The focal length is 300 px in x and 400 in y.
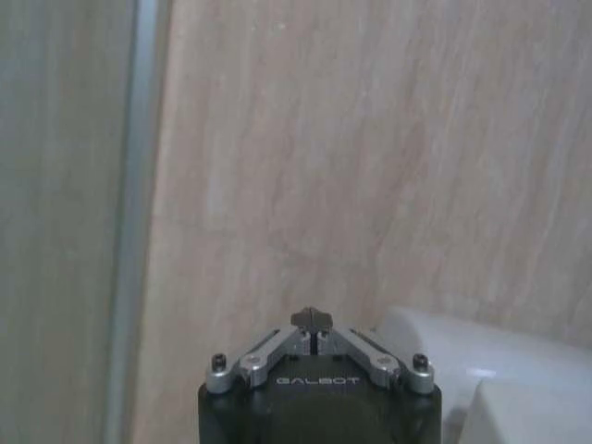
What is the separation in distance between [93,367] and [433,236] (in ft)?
1.84

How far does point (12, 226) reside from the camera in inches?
16.53

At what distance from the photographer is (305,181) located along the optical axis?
482 mm

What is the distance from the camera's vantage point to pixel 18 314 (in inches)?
17.07

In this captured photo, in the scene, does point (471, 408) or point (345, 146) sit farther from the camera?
point (345, 146)

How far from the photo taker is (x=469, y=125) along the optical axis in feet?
1.61

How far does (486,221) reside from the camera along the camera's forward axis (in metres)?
0.52

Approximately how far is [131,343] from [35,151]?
247 mm

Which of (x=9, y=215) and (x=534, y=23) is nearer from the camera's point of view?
(x=9, y=215)

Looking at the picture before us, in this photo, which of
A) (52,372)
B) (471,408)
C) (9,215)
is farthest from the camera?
(52,372)

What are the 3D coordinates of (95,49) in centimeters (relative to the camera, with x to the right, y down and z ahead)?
(-27.5, -17.9, 40.3)

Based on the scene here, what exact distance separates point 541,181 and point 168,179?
62.5cm

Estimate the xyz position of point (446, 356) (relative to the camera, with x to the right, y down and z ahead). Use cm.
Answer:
(17.5, 11.6, 35.7)

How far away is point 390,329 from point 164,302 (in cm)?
35.8

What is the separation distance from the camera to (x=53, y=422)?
0.47m

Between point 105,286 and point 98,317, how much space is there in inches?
1.48

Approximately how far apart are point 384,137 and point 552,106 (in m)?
0.29

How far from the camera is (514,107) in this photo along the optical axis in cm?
49.2

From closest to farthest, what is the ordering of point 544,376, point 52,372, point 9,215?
point 544,376
point 9,215
point 52,372

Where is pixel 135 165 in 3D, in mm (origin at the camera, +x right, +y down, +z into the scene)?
(-234, -66, 427)

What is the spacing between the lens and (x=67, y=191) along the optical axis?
0.42m

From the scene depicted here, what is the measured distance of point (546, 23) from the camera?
475 mm

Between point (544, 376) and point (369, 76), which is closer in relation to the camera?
point (544, 376)
